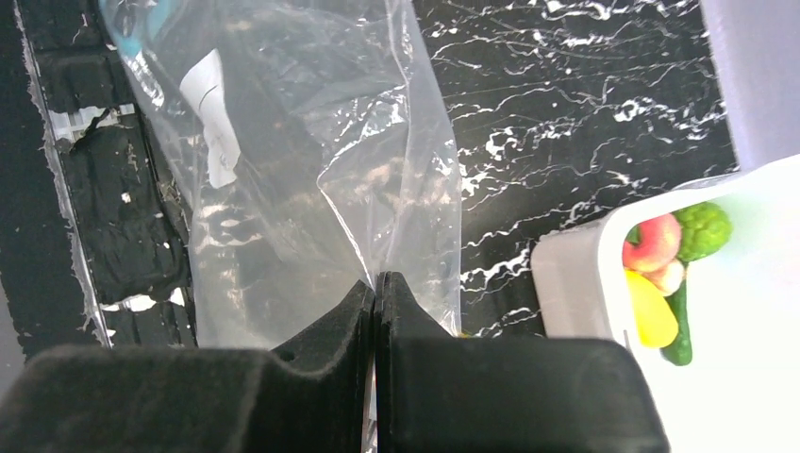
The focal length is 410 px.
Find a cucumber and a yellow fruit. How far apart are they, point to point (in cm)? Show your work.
Cucumber: pixel (675, 353), depth: about 48.5 cm
Yellow fruit: pixel (657, 323), depth: about 43.9 cm
Gap across the image: about 7.0 cm
Depth gap = 48.5 - 43.9 = 4.6 cm
Distance = sqrt(gap across the image^2 + depth gap^2) = sqrt(7.0^2 + 4.6^2) = 8.4 cm
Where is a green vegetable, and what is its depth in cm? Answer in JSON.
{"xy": [707, 226], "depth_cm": 45.0}
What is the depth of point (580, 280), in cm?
36.0
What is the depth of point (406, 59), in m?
0.421
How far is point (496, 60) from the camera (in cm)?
45.6
